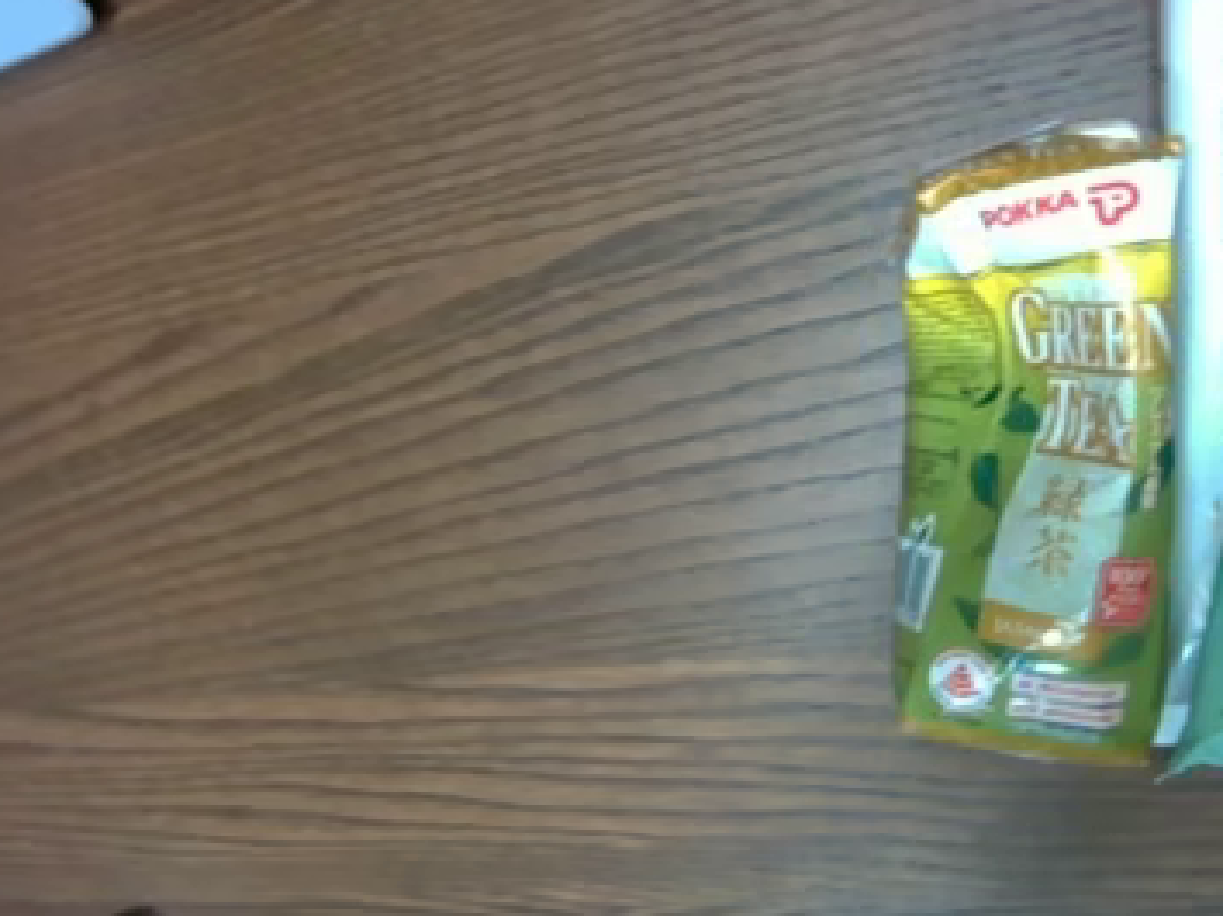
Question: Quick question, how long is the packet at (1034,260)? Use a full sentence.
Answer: The overall length of the packet at (1034,260) works out to 128 millimeters.

